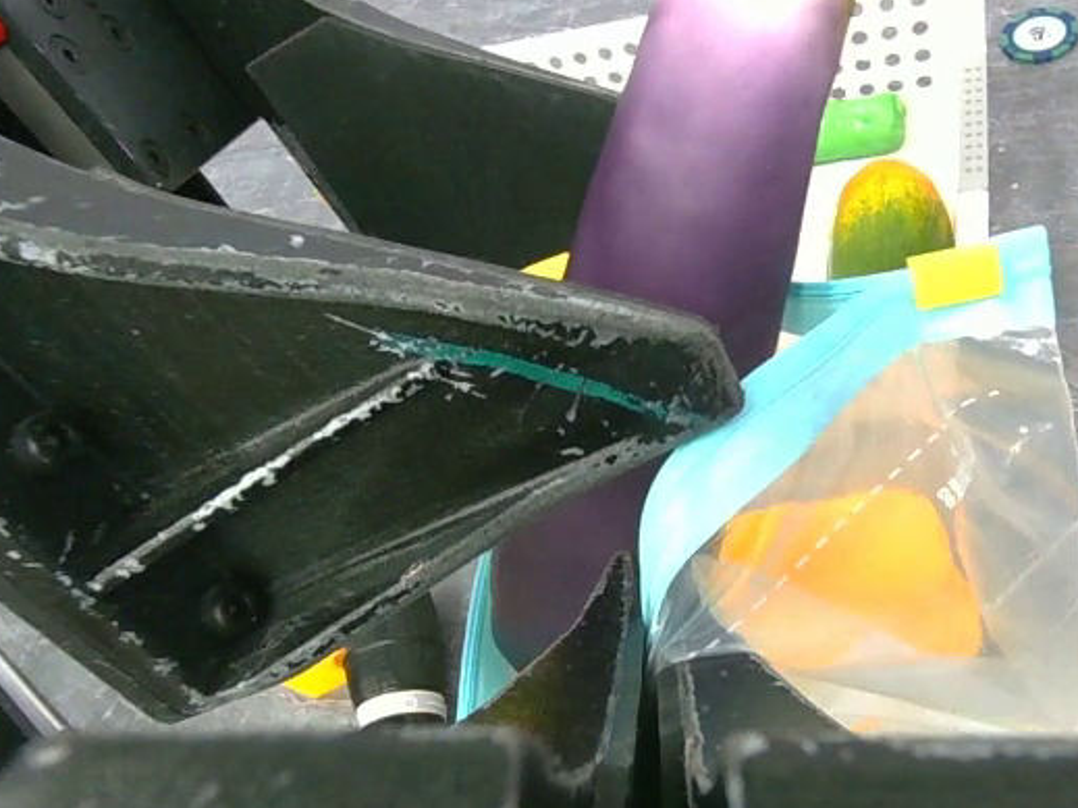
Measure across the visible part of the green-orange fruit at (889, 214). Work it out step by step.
Real span ≈ 4.7 cm
Edge pixels: (833, 224), (944, 205)
Span in the image = √((944 − 833)² + (224 − 205)²) = 113 px
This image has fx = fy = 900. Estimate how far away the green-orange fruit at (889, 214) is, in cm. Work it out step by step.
Depth = focal length × real span ÷ span in the image = 900 × 4.7 ÷ 113 = 37.4 cm
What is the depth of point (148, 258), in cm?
8.9
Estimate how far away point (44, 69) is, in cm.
13.5
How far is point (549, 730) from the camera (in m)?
0.078
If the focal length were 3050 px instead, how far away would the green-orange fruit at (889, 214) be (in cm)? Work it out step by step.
Depth = focal length × real span ÷ span in the image = 3050 × 4.7 ÷ 113 = 126.9 cm
